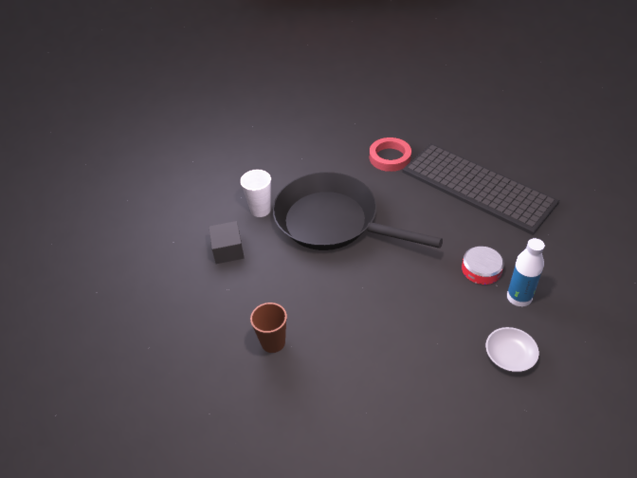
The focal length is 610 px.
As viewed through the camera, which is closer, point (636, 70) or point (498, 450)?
point (498, 450)

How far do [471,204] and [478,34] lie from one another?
0.805 m

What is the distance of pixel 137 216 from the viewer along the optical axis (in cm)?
148.3

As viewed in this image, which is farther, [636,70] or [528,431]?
[636,70]

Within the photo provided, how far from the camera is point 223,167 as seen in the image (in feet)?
5.225

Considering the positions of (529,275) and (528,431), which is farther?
(529,275)

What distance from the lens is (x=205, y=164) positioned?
1604 mm

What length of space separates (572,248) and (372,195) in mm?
460

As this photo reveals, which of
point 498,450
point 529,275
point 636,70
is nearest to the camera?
point 498,450

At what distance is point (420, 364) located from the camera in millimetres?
1170

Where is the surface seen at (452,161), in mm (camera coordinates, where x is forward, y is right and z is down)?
(1539, 338, -195)

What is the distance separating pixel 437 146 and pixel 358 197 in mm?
281

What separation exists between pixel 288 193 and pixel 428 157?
0.375 meters

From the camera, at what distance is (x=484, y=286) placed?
128.9 centimetres

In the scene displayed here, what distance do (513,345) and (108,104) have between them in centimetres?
132.2

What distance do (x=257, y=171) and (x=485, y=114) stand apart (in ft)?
2.259

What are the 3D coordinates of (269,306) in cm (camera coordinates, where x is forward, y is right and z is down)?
(118.3, -9.4, 13.1)

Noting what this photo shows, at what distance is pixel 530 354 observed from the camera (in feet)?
3.818

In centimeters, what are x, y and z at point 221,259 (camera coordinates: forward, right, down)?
(136.0, -21.6, 4.5)

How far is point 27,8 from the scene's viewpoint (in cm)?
225.5

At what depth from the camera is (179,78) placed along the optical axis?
188.9cm

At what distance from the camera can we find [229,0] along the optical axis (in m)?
2.223

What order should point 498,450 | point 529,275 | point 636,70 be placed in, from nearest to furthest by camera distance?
point 498,450 < point 529,275 < point 636,70
